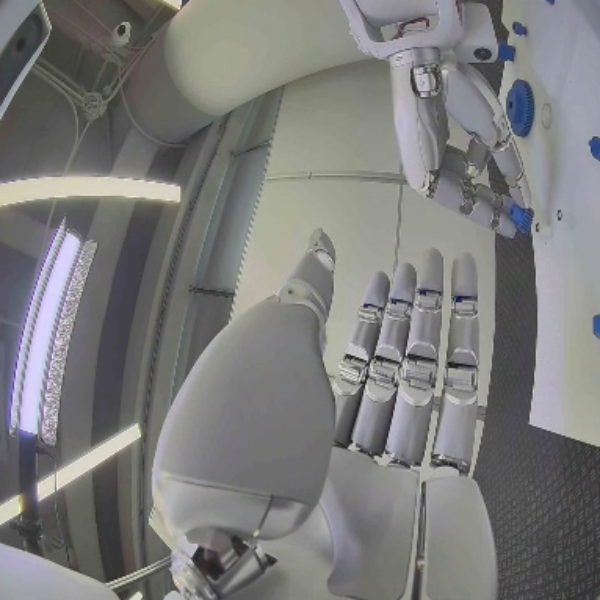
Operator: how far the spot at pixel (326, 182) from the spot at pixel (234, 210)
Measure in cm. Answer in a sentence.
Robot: The actual distance between the spot at pixel (326, 182) and the spot at pixel (234, 210) is close to 113.0 cm.
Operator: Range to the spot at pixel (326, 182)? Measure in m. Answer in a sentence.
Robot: The range from the camera to the spot at pixel (326, 182) is 1.196 m.
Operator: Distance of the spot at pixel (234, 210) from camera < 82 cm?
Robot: No.
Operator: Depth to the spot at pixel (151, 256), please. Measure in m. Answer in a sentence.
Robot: The spot at pixel (151, 256) is at a depth of 1.851 m.
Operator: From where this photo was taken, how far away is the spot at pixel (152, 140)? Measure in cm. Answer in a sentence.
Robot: The spot at pixel (152, 140) appears at a camera distance of 179.6 cm.
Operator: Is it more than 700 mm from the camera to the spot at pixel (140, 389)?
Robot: Yes.
